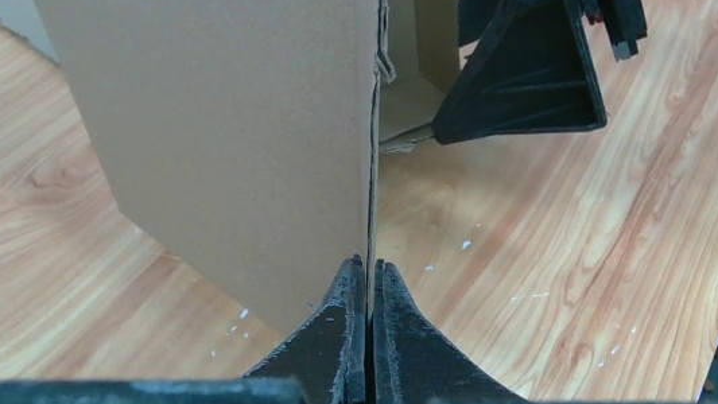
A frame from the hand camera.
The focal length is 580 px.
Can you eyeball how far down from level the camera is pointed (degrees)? 55
